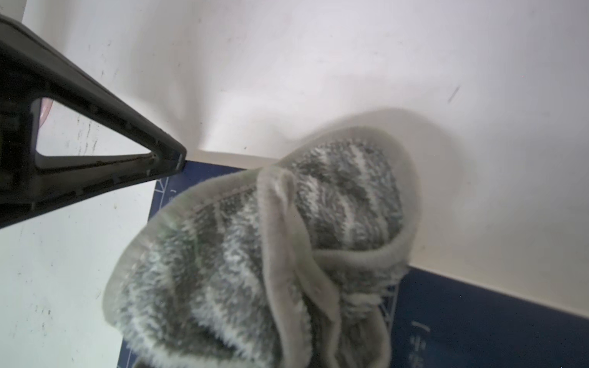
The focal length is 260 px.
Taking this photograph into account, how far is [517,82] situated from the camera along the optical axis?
8.7cm

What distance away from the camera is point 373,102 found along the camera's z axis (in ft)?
0.342

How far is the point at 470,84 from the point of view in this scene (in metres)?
0.092

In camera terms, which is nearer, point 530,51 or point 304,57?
point 530,51

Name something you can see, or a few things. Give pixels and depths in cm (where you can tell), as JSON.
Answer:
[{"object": "book", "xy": [510, 343], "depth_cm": 8.2}, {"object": "cloth", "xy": [250, 262]}]

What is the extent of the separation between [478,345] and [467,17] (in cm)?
10.3

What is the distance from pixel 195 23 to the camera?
0.527ft

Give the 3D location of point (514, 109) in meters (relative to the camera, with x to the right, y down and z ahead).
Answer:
(0.069, -0.022, 0.087)

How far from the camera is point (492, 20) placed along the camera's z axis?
0.093 meters

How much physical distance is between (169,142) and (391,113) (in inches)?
4.05

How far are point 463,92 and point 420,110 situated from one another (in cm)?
1.4

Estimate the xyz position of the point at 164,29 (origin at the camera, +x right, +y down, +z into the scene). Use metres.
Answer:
(-0.091, -0.100, 0.177)

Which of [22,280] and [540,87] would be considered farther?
[22,280]

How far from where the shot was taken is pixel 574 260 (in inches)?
3.07

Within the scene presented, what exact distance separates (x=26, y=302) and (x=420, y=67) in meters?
0.362

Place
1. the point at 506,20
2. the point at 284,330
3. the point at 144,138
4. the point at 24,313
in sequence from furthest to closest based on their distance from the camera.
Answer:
the point at 24,313, the point at 144,138, the point at 506,20, the point at 284,330

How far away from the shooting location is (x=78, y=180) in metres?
0.110

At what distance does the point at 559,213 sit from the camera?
3.14 inches
